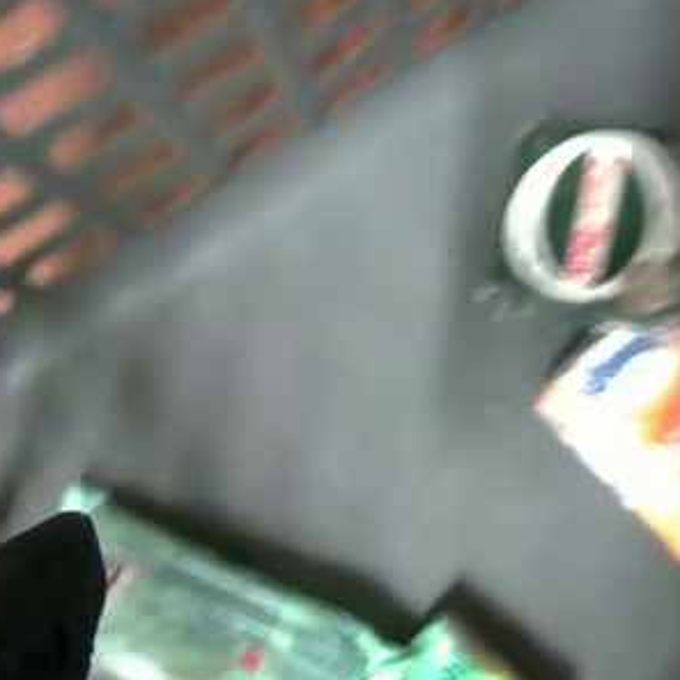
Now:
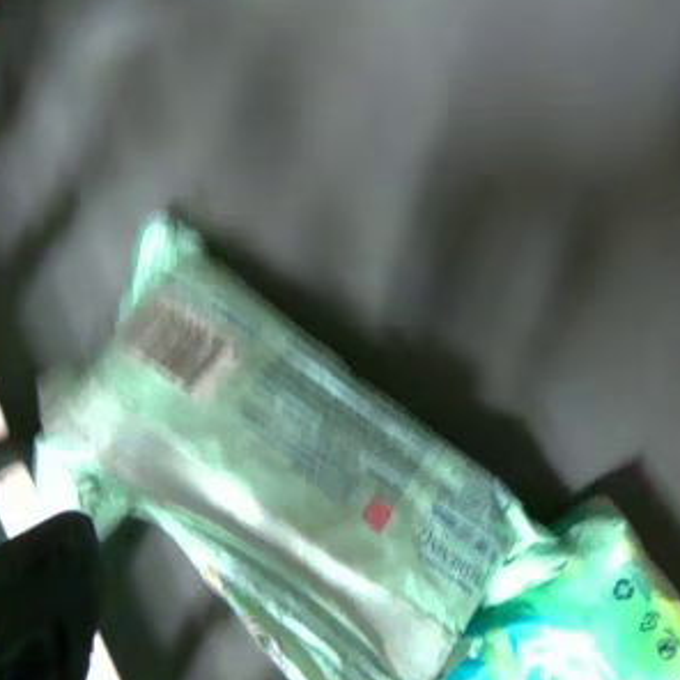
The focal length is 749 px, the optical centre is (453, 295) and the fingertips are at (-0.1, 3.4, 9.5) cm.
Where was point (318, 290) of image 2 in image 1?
[197, 509]
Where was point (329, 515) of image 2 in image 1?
[214, 669]
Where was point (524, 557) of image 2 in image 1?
[379, 671]
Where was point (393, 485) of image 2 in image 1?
[260, 636]
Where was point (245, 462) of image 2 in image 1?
[146, 645]
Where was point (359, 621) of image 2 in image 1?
out of view
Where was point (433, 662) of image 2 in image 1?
out of view
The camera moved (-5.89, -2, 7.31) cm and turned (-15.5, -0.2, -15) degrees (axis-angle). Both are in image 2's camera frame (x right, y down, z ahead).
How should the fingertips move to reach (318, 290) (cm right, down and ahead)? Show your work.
Match in image 1: (197, 509)
Lens distortion: small
With the camera's turn undone = (197, 509) rotated by (15.5, 0.2, 15) degrees = (187, 233)
Disparity in x = 187 − 318 = -131 px
Pixels from centre = 187 − 453 = -266 px
Depth = (focal length × move right − pixels from centre × move ahead) / disparity = (749 × (-5.89) − (-266) × 7.31) / (-131) = (-4411.61 − (-1944.46)) / (-131) = -2467.15 / (-131) = 18.8 cm
Right of the camera = (x − centre x) × depth / focal length = (318 − 453) × 18.8 / 749 = -3.4 cm
Down from the camera = (y − centre y) × depth / focal length = (290 − 295) × 18.8 / 749 = -0.1 cm
From the fingertips = (right, down, depth) − fingertips = (-3.4, -0.1, 18.8) − (-0.1, 3.4, 9.5) = (-3.3, -3.5, 9.3) cm
Between the fingers? no
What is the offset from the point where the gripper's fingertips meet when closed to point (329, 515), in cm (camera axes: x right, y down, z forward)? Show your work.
Match in image 1: (214, 669)
Lens distortion: small
With the camera's turn undone = (214, 669) rotated by (15.5, 0.2, 15) degrees = (179, 377)
Disparity in x = 179 − 329 = -150 px
Pixels from centre = 179 − 453 = -274 px
Depth = (focal length × move right − pixels from centre × move ahead) / disparity = (749 × (-5.89) − (-274) × 7.31) / (-150) = (-4411.61 − (-2002.94)) / (-150) = -2408.67 / (-150) = 16.1 cm
Right of the camera = (x − centre x) × depth / focal length = (329 − 453) × 16.1 / 749 = -2.7 cm
Down from the camera = (y − centre y) × depth / focal length = (515 − 295) × 16.1 / 749 = 4.7 cm
From the fingertips = (right, down, depth) − fingertips = (-2.7, 4.7, 16.1) − (-0.1, 3.4, 9.5) = (-2.6, 1.3, 6.6) cm
Between the fingers? no
